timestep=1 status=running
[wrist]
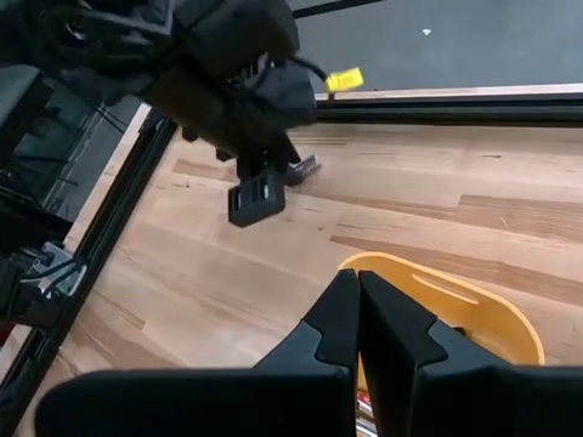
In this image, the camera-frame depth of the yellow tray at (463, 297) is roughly 0.243 meters.
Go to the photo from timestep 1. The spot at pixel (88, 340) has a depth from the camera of 0.593 meters.
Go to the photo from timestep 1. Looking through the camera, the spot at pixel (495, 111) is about 0.334 meters away.
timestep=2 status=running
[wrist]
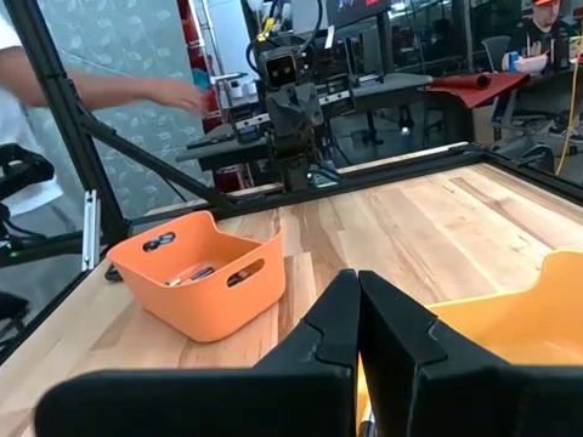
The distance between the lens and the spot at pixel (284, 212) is 0.731 meters.
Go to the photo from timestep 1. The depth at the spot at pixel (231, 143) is 0.360 meters.
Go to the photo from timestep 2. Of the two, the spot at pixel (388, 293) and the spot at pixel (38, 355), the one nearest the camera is the spot at pixel (388, 293).
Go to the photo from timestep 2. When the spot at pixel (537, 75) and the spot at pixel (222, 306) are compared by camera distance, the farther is the spot at pixel (537, 75).
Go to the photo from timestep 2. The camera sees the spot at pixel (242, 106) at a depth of 0.597 meters.
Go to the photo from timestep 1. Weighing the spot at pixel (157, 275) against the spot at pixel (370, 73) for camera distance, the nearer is the spot at pixel (157, 275).
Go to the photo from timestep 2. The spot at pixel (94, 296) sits 0.579 meters from the camera.
